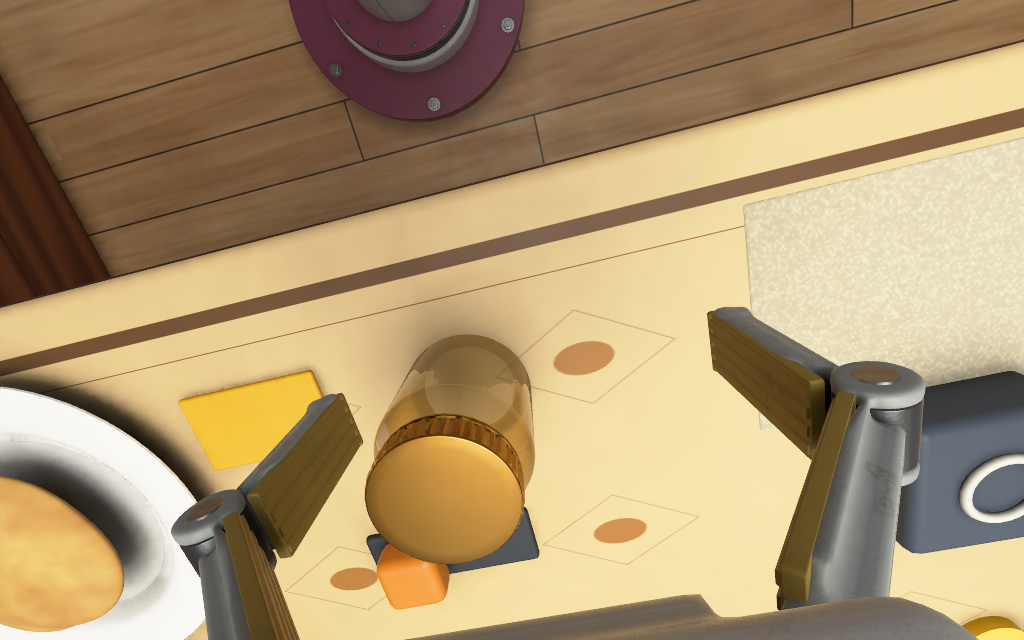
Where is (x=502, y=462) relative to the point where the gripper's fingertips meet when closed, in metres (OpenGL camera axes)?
(-0.009, -0.037, -0.013)

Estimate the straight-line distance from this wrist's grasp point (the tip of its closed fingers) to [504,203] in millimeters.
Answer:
127

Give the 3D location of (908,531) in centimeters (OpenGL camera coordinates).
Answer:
(26.0, -13.8, -28.0)

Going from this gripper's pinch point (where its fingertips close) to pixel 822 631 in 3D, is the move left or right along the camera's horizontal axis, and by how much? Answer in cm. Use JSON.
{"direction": "right", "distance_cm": 2.4}

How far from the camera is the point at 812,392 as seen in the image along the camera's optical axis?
0.106 meters

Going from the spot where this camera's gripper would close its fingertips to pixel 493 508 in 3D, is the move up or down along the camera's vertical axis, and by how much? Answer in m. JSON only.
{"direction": "down", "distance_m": 0.060}

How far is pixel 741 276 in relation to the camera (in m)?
0.268

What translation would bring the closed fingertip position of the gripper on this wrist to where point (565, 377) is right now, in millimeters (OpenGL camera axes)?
(31, -15, -121)

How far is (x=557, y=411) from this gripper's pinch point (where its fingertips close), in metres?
0.138

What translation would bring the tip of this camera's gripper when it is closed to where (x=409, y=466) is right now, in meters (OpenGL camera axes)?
(-0.049, -0.039, -0.014)

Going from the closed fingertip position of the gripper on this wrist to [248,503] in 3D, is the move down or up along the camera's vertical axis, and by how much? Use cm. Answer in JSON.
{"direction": "down", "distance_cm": 3.0}

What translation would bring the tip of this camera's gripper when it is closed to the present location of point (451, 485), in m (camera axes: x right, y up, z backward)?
(-0.032, -0.049, -0.017)

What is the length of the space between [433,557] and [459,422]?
0.224ft

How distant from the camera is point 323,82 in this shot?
0.953m

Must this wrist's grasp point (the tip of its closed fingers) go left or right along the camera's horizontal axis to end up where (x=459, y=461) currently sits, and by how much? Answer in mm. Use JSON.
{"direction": "left", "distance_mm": 28}

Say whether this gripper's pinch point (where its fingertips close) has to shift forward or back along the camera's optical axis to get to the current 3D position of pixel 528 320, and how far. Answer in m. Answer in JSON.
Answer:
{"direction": "forward", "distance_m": 0.108}

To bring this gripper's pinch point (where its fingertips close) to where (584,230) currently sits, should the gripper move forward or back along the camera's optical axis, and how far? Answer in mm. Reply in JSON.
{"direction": "forward", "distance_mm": 90}

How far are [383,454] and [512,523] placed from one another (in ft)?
0.216

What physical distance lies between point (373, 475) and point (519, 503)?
0.065 meters

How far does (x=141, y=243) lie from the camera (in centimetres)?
107.2
